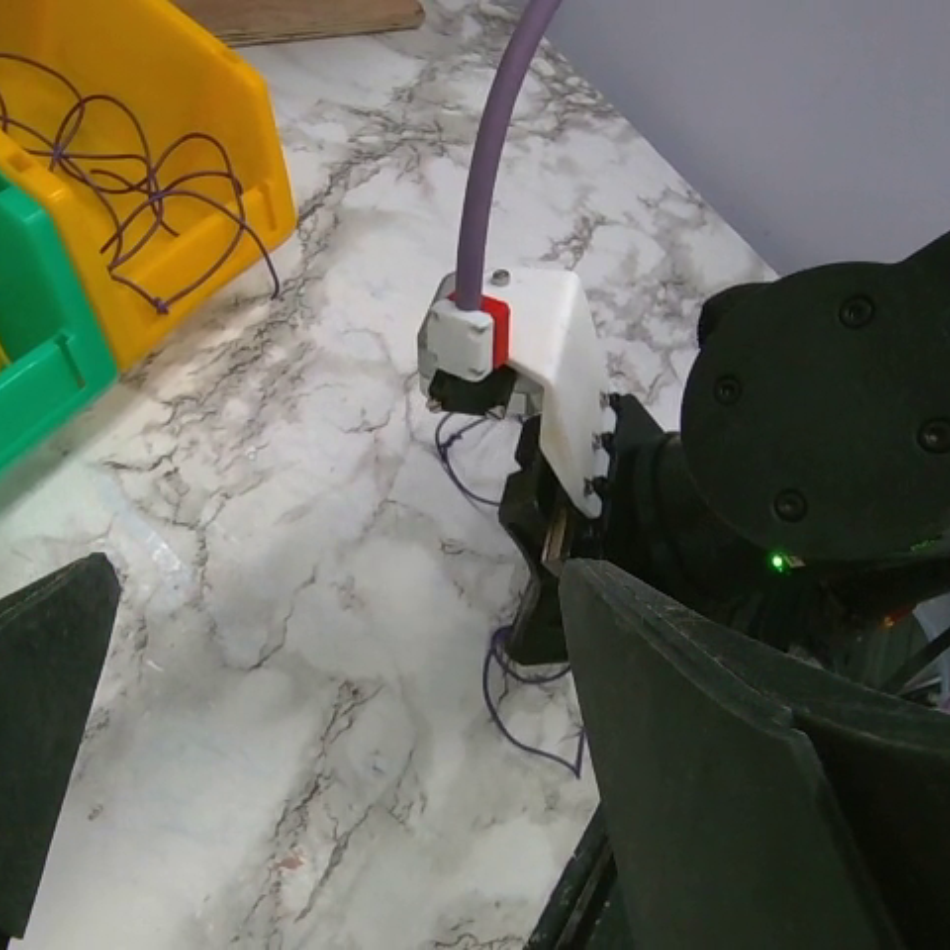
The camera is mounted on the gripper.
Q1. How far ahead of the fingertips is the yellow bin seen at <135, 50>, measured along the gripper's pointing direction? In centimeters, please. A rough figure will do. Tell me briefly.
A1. 26 cm.

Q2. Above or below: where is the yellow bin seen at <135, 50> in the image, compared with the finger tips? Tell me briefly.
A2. In the image, the yellow bin seen at <135, 50> is above the finger tips.

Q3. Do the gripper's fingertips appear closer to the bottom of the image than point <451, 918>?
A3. No.

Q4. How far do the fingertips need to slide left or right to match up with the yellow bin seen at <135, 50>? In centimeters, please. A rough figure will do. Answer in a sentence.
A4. That's 9 cm left.

